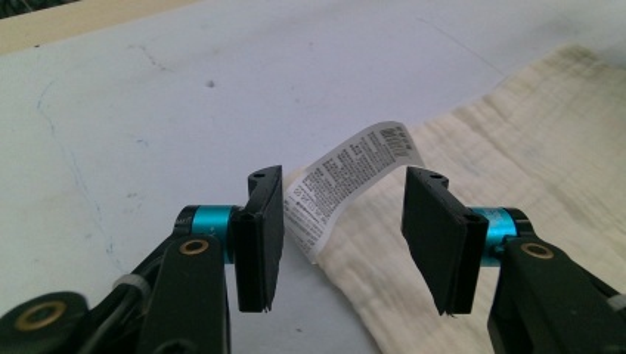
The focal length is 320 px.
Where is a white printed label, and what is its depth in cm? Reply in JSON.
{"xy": [346, 180], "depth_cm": 16.0}
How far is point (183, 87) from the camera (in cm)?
20.9
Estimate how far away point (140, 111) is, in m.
0.20
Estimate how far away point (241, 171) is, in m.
0.18
